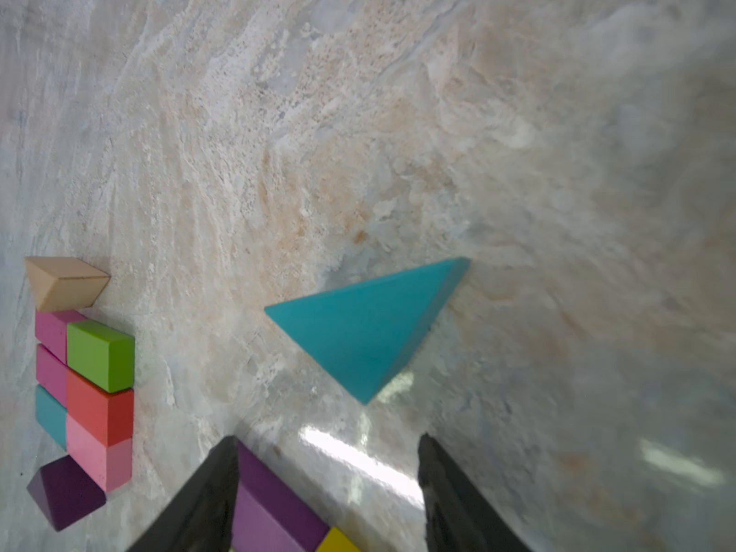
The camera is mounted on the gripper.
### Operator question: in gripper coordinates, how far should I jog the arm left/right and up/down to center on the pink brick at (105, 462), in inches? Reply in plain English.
To line the gripper up with the pink brick at (105, 462) in its own frame, it should move 5.5 in to the left and 3.6 in down.

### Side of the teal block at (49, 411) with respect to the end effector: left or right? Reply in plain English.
With the gripper as reference, the teal block at (49, 411) sits to the left.

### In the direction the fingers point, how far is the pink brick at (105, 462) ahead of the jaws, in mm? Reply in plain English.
The remaining forward travel before the fingers are even with the pink brick at (105, 462) is 58 mm.

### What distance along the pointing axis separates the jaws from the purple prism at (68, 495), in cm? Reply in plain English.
The fingertips would draw level with the purple prism at (68, 495) after a forward move of 6.2 cm.

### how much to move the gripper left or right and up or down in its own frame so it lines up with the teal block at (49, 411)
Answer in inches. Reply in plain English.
The in-plane displacement from the gripper axis to the teal block at (49, 411) amounts to 8.5 in to the left and 4.1 in down.

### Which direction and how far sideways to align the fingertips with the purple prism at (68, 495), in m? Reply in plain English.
To line the gripper up with the purple prism at (68, 495), it needs to move 0.182 m to the left.

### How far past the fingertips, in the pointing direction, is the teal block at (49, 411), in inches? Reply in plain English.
For the fingertips to be even with the teal block at (49, 411), the arm must advance 4.1 in.

